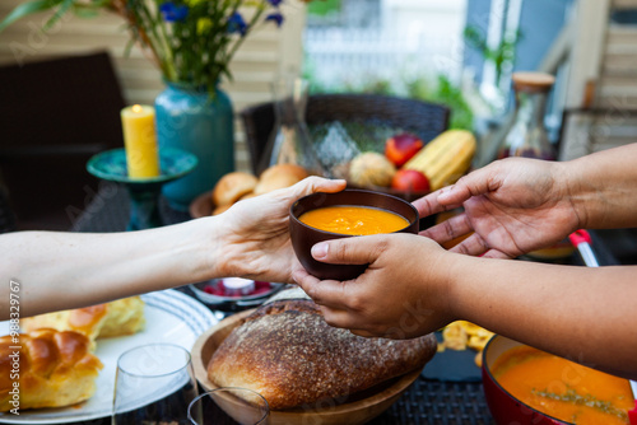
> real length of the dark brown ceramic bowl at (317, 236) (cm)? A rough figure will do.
Estimated 14 cm.
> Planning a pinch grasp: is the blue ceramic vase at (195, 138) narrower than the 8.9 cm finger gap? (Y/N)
N.
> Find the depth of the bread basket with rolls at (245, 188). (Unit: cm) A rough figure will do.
It's roughly 151 cm from the lens.
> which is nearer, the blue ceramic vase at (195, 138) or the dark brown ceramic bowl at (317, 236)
The nearer one is the dark brown ceramic bowl.
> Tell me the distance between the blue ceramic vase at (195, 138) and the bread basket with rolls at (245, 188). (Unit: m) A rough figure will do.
0.19 m or so.
